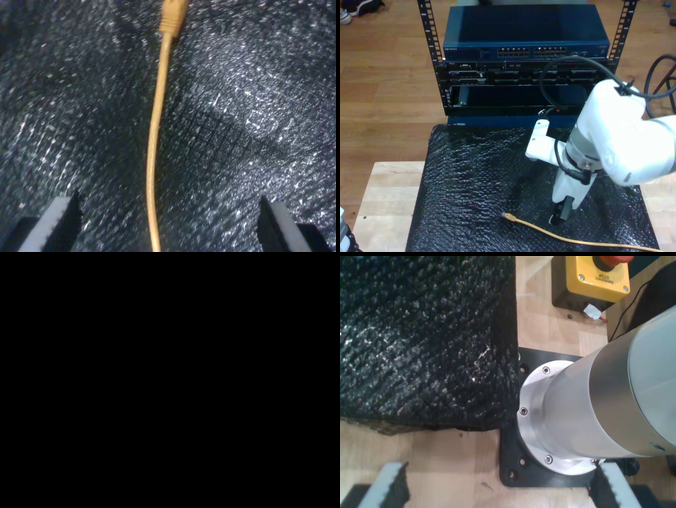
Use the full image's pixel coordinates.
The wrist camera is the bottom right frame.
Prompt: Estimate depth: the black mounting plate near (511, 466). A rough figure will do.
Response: 31 centimeters

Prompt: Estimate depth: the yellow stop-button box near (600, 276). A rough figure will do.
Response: 35 centimeters

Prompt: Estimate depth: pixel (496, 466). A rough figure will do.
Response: 31 centimeters

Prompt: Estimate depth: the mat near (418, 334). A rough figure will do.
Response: 22 centimeters

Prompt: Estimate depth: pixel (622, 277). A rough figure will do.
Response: 36 centimeters

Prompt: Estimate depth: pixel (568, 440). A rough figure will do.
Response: 28 centimeters

